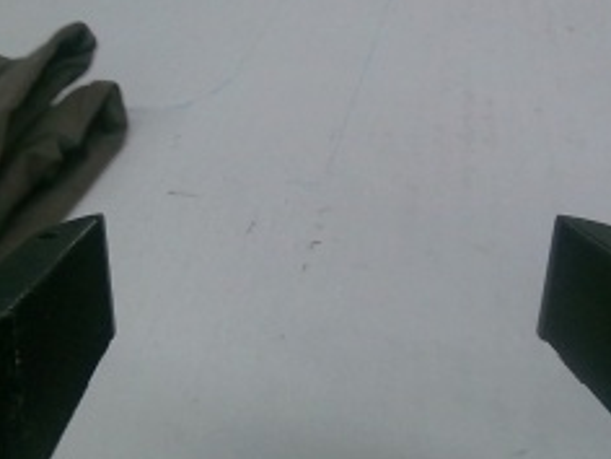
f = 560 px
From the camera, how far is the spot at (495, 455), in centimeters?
14.8
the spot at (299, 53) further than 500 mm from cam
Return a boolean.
False
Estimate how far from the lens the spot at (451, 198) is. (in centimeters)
21.7
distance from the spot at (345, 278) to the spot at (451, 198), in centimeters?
5.5
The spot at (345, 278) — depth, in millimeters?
196
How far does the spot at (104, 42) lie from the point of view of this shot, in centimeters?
36.9
